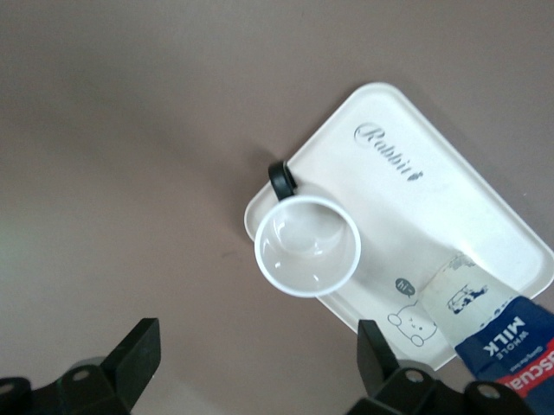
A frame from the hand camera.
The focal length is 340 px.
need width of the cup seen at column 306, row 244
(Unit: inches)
3.6
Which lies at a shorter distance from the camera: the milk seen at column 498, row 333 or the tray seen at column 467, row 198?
milk
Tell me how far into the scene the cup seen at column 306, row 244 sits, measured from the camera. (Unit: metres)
0.391
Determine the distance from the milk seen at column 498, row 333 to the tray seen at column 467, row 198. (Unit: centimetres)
15.3
